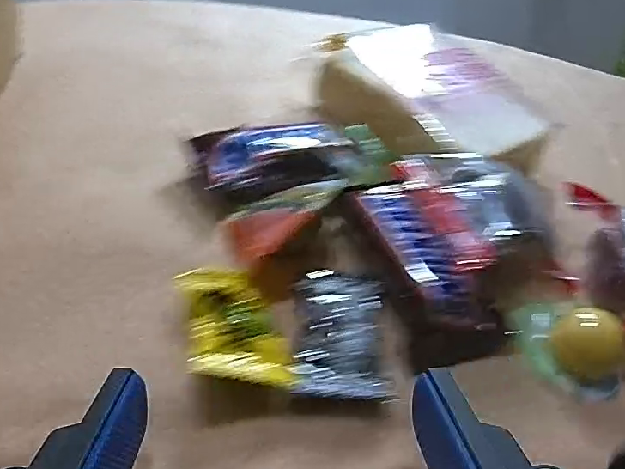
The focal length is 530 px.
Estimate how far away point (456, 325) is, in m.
0.161
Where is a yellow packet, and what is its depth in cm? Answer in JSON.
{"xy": [233, 329], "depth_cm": 15.1}
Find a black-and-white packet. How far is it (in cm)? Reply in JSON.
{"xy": [341, 336], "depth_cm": 15.5}
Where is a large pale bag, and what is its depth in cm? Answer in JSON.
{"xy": [441, 94], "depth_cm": 23.5}
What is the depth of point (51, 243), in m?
0.176
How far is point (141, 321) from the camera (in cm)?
15.8
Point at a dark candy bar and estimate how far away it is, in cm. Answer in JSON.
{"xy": [427, 240], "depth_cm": 17.0}
